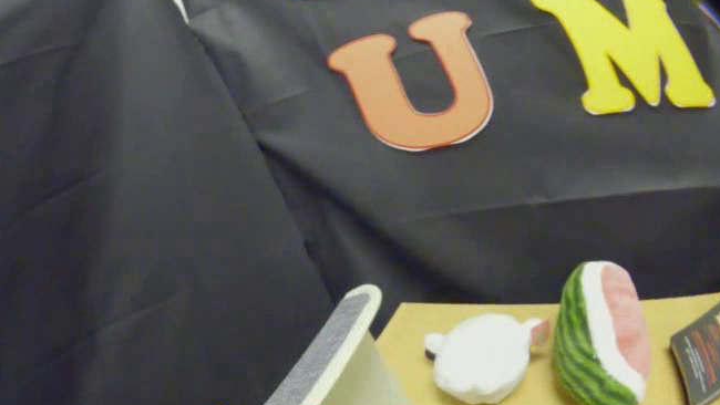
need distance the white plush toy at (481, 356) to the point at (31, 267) 80.8 cm
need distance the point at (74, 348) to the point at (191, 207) 44.3 cm
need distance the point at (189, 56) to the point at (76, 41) 29.9 cm
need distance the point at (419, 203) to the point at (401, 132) 18.0 cm
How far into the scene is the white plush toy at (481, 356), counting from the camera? 41.9 cm
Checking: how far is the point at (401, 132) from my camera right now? 75.8 cm
